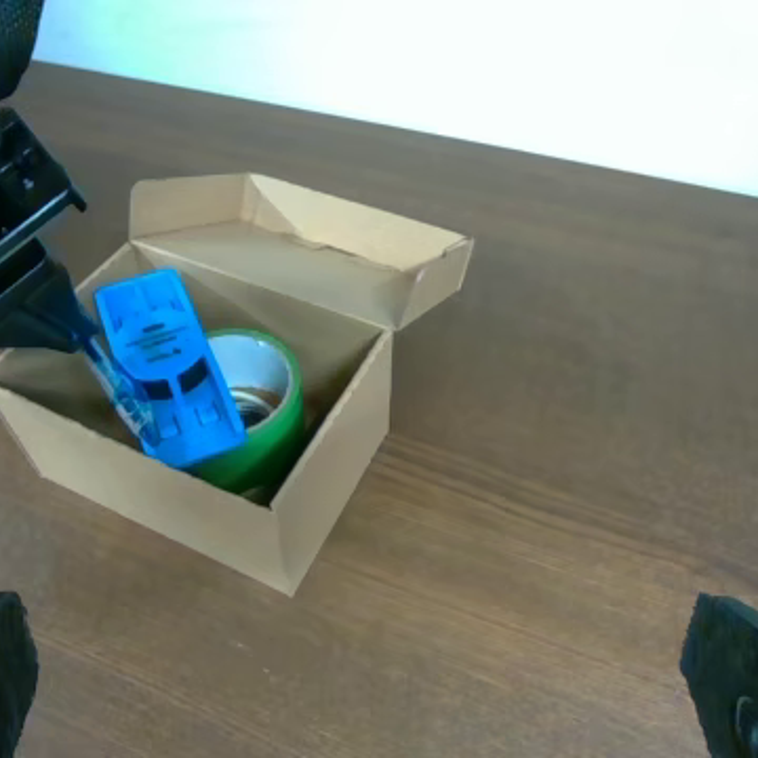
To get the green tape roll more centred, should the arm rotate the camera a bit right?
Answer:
no
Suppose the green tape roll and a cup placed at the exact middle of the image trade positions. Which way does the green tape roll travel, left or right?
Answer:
right
